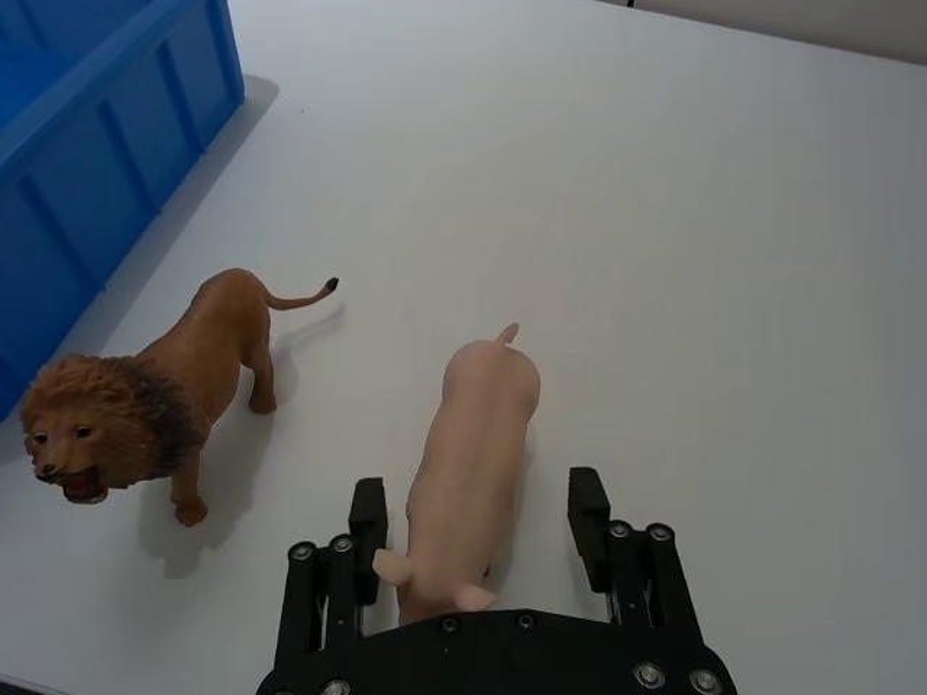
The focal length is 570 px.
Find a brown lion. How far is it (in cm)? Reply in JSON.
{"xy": [158, 398], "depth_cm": 14.0}
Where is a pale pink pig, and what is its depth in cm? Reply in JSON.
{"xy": [477, 448], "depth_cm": 15.6}
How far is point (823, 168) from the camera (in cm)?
31.9
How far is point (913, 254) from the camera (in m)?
0.28
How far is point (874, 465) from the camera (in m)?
0.21
